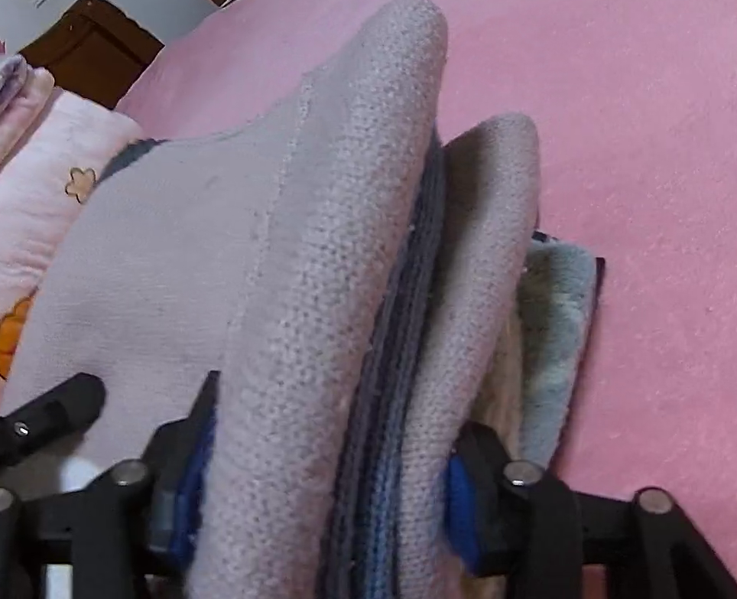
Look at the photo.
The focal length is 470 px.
Operator: I want to know how far the spot at pixel (x=21, y=24) is from the spot at pixel (x=25, y=144). (Unit: centimeters) Just the number.
Robot: 106.3
Operator: how far is it the spot at pixel (x=63, y=8) to the spot at pixel (x=370, y=258)
(Unit: centimeters) Just the number.
Robot: 189.0
Operator: I need to know which is nearer the camera, the spot at pixel (x=513, y=484) or the spot at pixel (x=25, y=144).
Robot: spot at pixel (x=513, y=484)
Operator: I'd like to know which is nearer the camera: the spot at pixel (x=63, y=8) or the spot at pixel (x=400, y=96).
Robot: spot at pixel (x=400, y=96)
Operator: Depth comparison between the spot at pixel (x=323, y=369) and the spot at pixel (x=21, y=24): which is farther?
Robot: spot at pixel (x=21, y=24)
